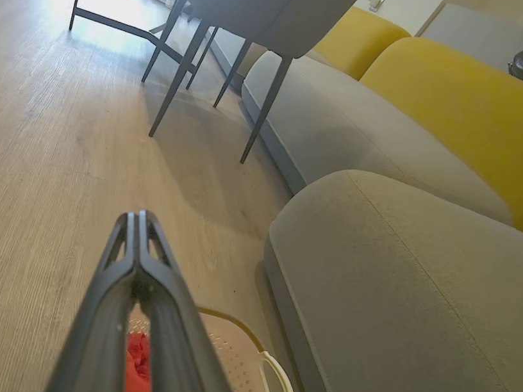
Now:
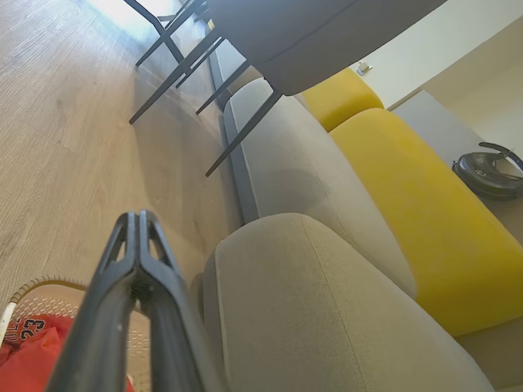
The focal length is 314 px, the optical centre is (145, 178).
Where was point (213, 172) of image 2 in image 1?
[247, 157]
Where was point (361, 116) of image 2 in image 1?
[389, 52]
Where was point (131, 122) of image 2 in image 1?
[151, 135]
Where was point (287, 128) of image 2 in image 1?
[310, 89]
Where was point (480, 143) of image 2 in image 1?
out of view
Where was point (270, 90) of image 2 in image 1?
[279, 59]
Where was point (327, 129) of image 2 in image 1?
[356, 76]
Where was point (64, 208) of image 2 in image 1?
[108, 232]
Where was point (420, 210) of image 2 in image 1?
[487, 127]
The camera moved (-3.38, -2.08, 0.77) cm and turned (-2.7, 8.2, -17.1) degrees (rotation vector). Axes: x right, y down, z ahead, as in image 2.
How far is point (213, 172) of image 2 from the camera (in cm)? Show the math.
In image 1: (247, 157)
Lens distortion: small
Corrected for the turn = (247, 157) rotated by (2.7, -8.2, 17.1) degrees = (204, 167)
Parallax in x = 204 - 213 = -9 px, too small to triangulate
Depth by eye ~ 131.8 cm
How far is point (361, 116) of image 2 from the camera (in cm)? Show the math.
In image 1: (389, 52)
Lens distortion: too large to triangulate
Depth by eye ~ 179.0 cm
